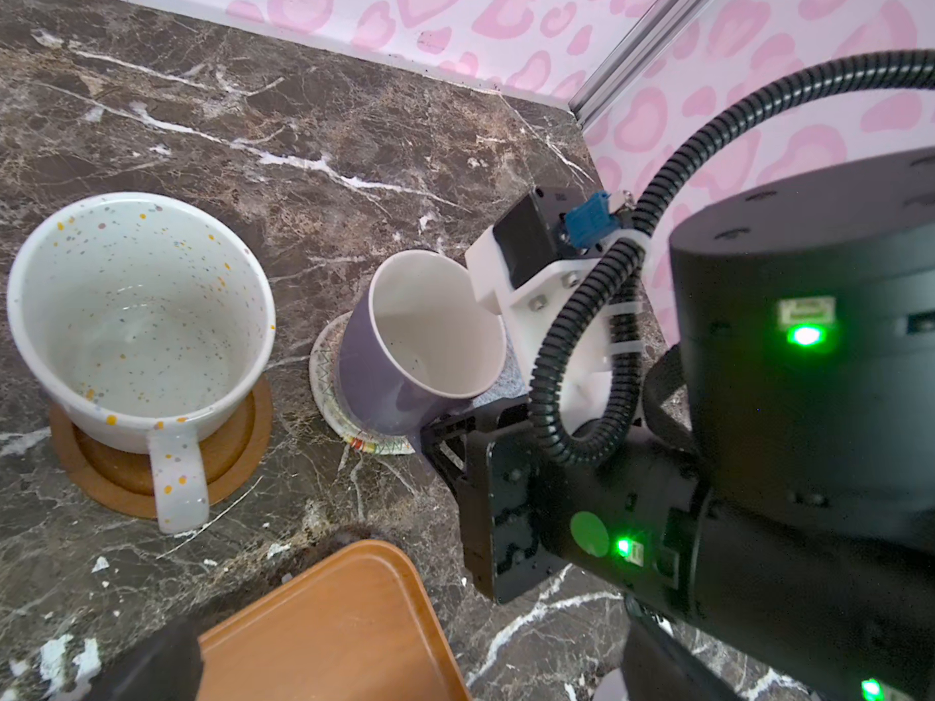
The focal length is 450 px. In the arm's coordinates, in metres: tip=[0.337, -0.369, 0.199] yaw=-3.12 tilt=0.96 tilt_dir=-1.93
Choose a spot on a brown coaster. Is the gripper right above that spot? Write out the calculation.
Brown coaster: pixel (229, 458)
Where the gripper would land: (249, 612)
Gap right in the picture ≈ -0.020 m
Gap up in the picture ≈ 0.075 m
Picture right, in the arm's axes = (cos(yaw), sin(yaw)) = (cos(-3.12), sin(-3.12)) = (-1.000, -0.022)
Picture up, in the arm's axes = (-sin(yaw), cos(yaw)) = (0.022, -1.000)
Move = gap right * picture right + gap up * picture up = -0.020 * (-1.000, -0.022) + 0.075 * (0.022, -1.000) = (0.022, -0.075) m
New position = tip + move = (0.337, -0.369) + (0.022, -0.075) = (0.359, -0.444) m
Length of the move = sqrt(0.022^2 + (-0.075)^2) = 0.078 m
Lined up (within 0.02 m)? 0.078 >= 0.02, so no
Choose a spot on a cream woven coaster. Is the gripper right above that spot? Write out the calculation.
Cream woven coaster: pixel (329, 375)
Where the gripper would land: (249, 612)
Gap right in the picture ≈ 0.035 m
Gap up in the picture ≈ 0.135 m
Picture right, in the arm's axes = (cos(yaw), sin(yaw)) = (cos(-3.12), sin(-3.12)) = (-1.000, -0.022)
Picture up, in the arm's axes = (-sin(yaw), cos(yaw)) = (0.022, -1.000)
Move = gap right * picture right + gap up * picture up = 0.035 * (-1.000, -0.022) + 0.135 * (0.022, -1.000) = (-0.032, -0.136) m
New position = tip + move = (0.337, -0.369) + (-0.032, -0.136) = (0.305, -0.505) m
Length of the move = sqrt((-0.032)^2 + (-0.136)^2) = 0.140 m
Lined up (within 0.02 m)? 0.140 >= 0.02, so no
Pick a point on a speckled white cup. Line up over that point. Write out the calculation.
Speckled white cup: pixel (140, 313)
Where the gripper would land: (249, 612)
Gap right in the picture ≈ -0.078 m
Gap up in the picture ≈ 0.143 m
Picture right, in the arm's axes = (cos(yaw), sin(yaw)) = (cos(-3.12), sin(-3.12)) = (-1.000, -0.022)
Picture up, in the arm's axes = (-sin(yaw), cos(yaw)) = (0.022, -1.000)
Move = gap right * picture right + gap up * picture up = -0.078 * (-1.000, -0.022) + 0.143 * (0.022, -1.000) = (0.081, -0.141) m
New position = tip + move = (0.337, -0.369) + (0.081, -0.141) = (0.418, -0.510) m
Length of the move = sqrt(0.081^2 + (-0.141)^2) = 0.163 m
Lined up before the move (within 0.02 m)? 0.163 >= 0.02, so no
